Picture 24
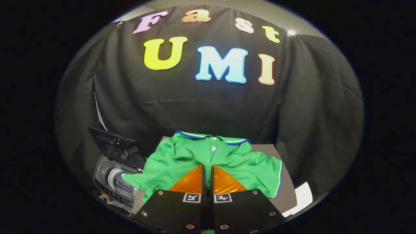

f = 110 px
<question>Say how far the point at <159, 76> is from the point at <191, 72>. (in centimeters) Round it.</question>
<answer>22 cm</answer>
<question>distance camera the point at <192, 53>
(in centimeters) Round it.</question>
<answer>58 cm</answer>
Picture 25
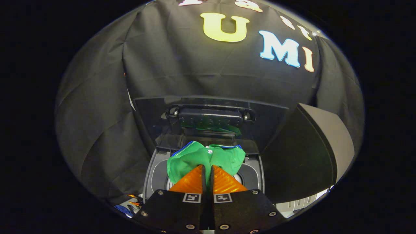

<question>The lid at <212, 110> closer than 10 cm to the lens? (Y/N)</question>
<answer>N</answer>
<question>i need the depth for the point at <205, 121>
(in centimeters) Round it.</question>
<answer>24 cm</answer>
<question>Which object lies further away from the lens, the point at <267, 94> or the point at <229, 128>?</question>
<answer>The point at <267, 94></answer>
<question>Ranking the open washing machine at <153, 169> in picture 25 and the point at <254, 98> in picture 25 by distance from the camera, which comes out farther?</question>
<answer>The point at <254, 98> in picture 25</answer>
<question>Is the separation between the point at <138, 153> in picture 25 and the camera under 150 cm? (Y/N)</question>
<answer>Y</answer>
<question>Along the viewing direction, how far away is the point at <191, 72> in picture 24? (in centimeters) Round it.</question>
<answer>65 cm</answer>
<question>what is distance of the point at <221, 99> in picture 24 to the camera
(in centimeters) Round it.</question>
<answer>76 cm</answer>
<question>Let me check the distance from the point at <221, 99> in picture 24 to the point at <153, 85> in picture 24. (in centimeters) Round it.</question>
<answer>51 cm</answer>
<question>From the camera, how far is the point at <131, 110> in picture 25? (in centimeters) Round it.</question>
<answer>51 cm</answer>
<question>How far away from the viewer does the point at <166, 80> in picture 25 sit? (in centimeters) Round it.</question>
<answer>55 cm</answer>
